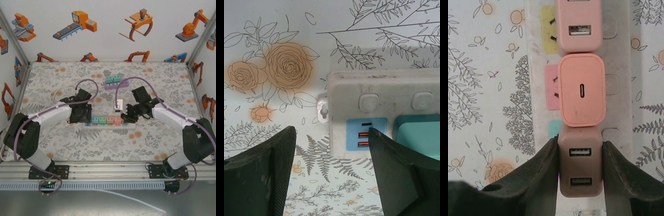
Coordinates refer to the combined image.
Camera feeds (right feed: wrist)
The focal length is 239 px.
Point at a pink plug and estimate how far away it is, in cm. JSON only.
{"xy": [578, 12], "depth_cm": 12.9}
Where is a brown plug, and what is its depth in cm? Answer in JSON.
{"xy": [580, 173], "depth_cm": 13.5}
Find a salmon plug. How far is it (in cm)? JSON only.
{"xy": [581, 90], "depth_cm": 13.5}
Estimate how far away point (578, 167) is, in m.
0.13
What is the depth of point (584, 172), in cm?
13.5
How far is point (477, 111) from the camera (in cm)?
20.8
